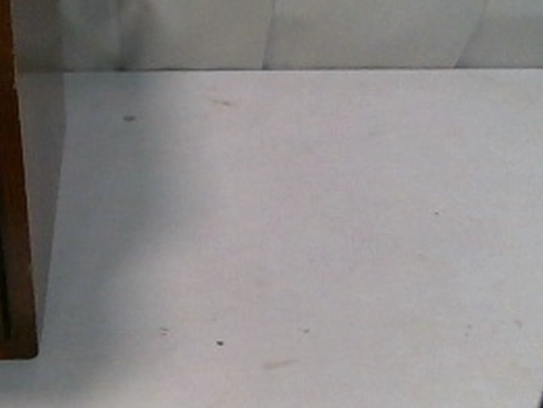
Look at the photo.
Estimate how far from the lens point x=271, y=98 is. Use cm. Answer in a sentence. Point x=271, y=98 is at a depth of 63.6 cm.
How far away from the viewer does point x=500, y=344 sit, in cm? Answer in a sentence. The camera sees point x=500, y=344 at a depth of 42.7 cm.
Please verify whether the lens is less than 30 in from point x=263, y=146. yes
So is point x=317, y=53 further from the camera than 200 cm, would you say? no
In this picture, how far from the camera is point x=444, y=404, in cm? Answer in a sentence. The estimated depth of point x=444, y=404 from the camera is 38.7 cm.
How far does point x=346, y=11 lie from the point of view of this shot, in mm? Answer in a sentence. Seen from the camera, point x=346, y=11 lies at a depth of 653 mm.
